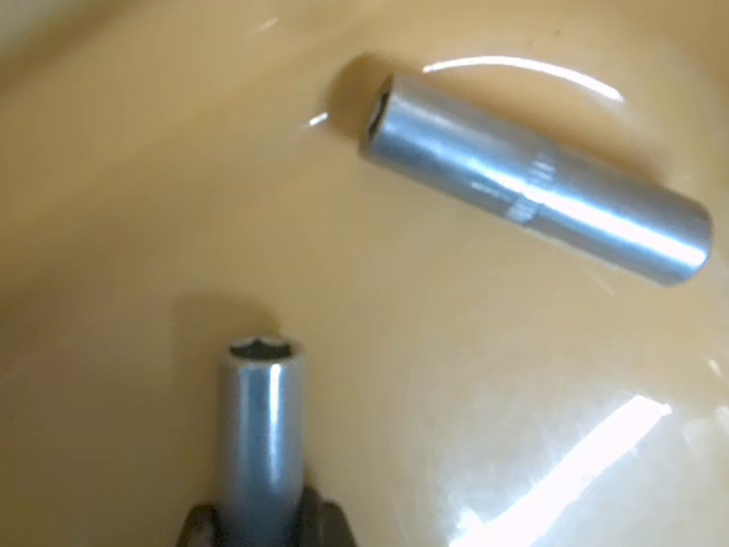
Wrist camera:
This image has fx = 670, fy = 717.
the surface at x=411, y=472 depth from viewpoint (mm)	105
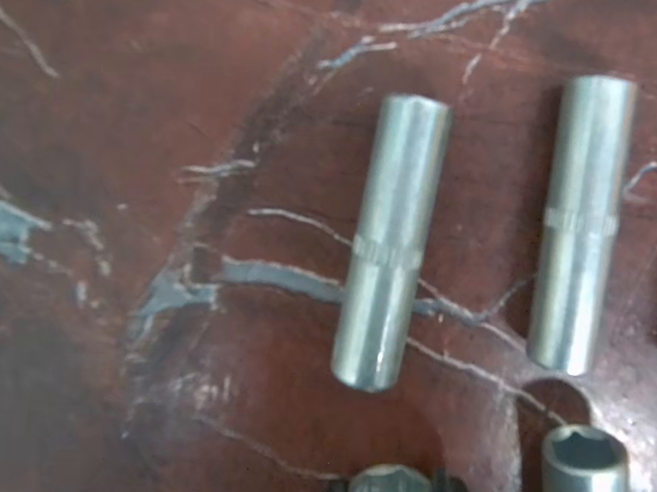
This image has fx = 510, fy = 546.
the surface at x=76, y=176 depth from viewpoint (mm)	94
